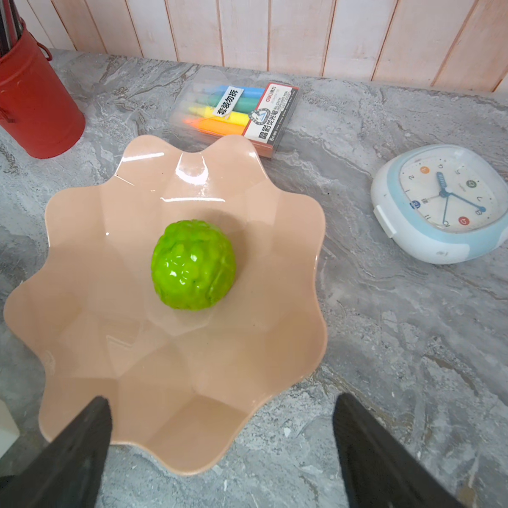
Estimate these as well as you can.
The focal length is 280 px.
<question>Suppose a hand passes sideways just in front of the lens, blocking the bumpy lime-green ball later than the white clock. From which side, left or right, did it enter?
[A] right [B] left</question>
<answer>[A] right</answer>
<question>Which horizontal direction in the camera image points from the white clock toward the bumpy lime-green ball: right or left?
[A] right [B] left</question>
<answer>[B] left</answer>
